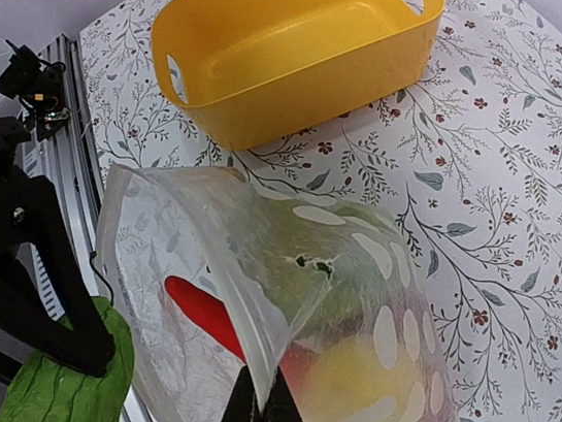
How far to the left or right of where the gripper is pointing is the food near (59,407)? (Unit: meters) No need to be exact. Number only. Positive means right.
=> -0.06
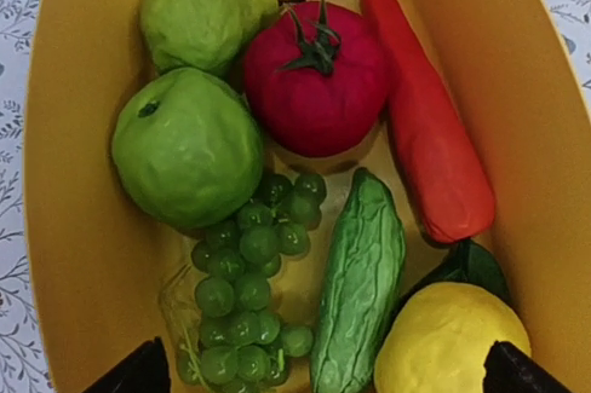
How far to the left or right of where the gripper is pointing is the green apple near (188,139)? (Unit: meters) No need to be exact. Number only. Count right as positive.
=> -0.06
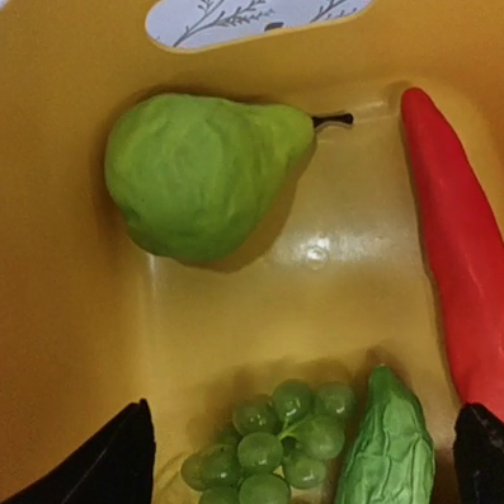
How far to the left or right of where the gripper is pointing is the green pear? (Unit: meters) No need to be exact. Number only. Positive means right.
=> -0.04
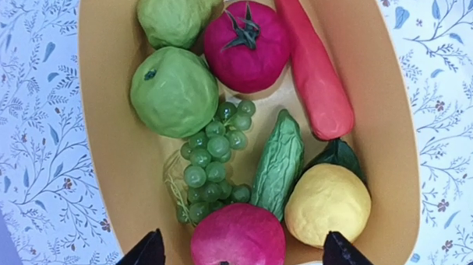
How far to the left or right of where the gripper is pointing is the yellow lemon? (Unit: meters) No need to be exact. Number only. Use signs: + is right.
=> 0.06
